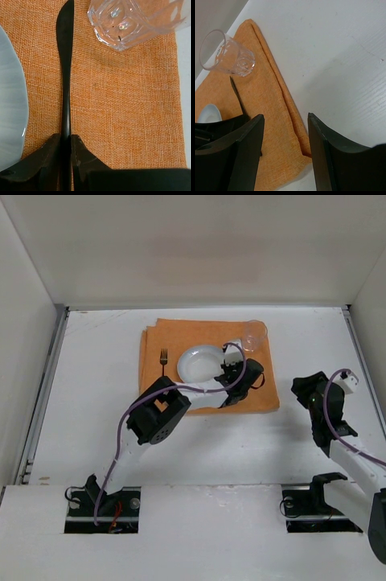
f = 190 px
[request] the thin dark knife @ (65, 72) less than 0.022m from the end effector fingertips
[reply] no
